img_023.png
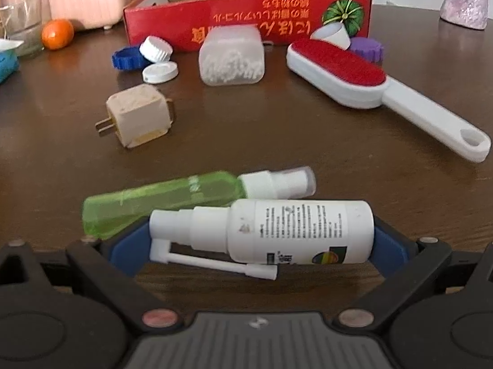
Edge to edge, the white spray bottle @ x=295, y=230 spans 3 cm.
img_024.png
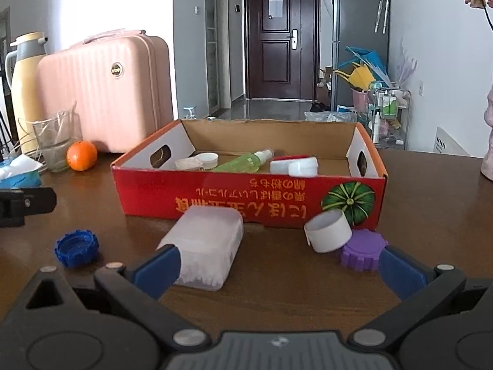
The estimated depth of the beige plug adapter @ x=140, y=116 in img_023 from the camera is 25 cm.
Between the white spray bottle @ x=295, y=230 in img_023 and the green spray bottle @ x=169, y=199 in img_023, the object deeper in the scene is the green spray bottle.
